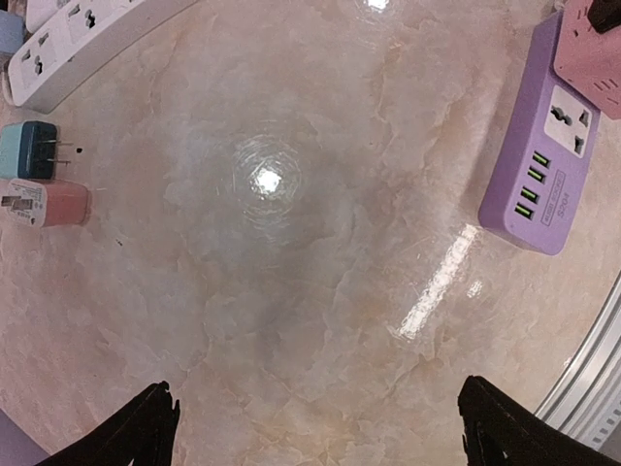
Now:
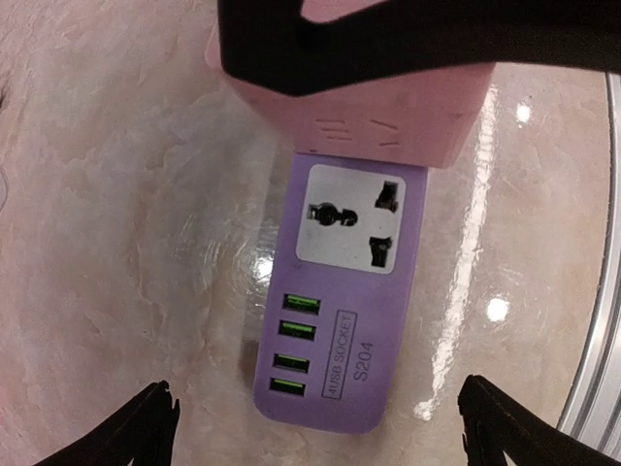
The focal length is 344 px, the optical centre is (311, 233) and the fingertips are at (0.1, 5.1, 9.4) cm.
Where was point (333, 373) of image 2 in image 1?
[549, 207]
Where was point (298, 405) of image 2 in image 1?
[527, 225]
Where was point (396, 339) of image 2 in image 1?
[579, 197]
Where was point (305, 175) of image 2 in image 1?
[551, 88]
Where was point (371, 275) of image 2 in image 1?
[573, 156]
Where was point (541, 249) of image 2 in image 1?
out of view
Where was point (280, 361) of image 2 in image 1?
[521, 192]
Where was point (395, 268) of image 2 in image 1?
[583, 156]
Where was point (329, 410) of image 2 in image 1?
[542, 232]
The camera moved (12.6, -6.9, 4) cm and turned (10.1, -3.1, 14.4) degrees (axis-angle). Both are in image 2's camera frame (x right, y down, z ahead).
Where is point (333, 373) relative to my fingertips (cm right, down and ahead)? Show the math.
Match in image 1: (549, 207)
Lens distortion: too large to triangulate
Depth ~ 11.2 cm
Right of the camera ~ 0.8 cm
Down from the camera ~ 4.8 cm
From the fingertips = (right, down, depth) - fingertips = (0.8, 4.8, 11.2) - (0.1, 5.1, 9.4) = (0.7, -0.3, 1.8) cm
Would closing now pinch that exact spot? no
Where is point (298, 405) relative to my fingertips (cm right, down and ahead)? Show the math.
Match in image 1: (527, 225)
Lens distortion: too large to triangulate
Depth ~ 11.3 cm
Right of the camera ~ -0.5 cm
Down from the camera ~ 6.2 cm
From the fingertips = (right, down, depth) - fingertips = (-0.5, 6.2, 11.3) - (0.1, 5.1, 9.4) = (-0.6, 1.1, 1.9) cm
Would closing now pinch that exact spot? maybe
